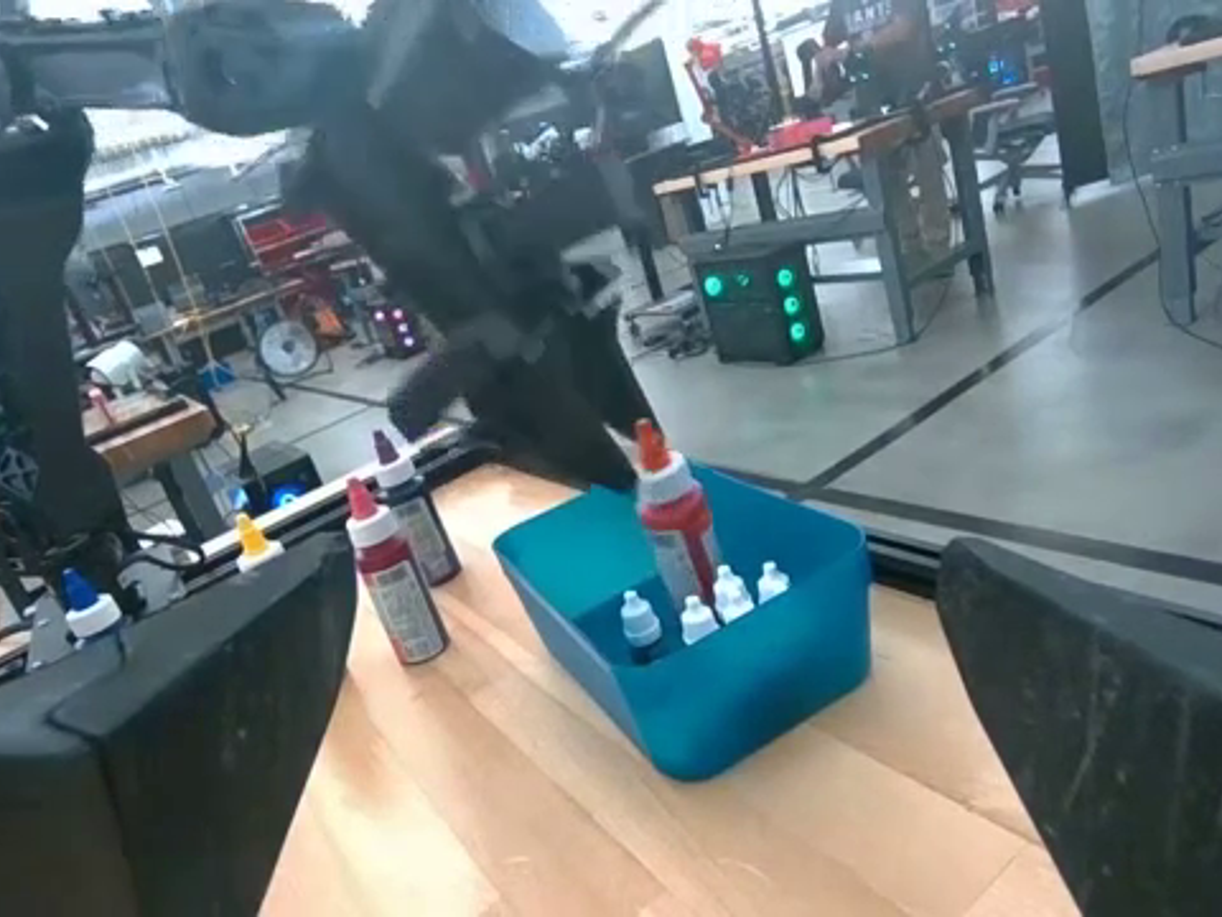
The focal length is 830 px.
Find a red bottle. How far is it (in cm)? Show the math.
Pixel: (675, 513)
Endpoints: (643, 520), (703, 499)
Size in the image = √((703 − 643)² + (520 − 499)²) = 64 px
Physical size ≈ 2.9 cm
Distance = focal length × physical size ÷ size in the image = 830 × 2.9 ÷ 64 = 37.6 cm
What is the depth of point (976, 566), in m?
0.100
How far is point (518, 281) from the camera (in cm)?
37.5
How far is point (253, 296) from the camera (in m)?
4.069
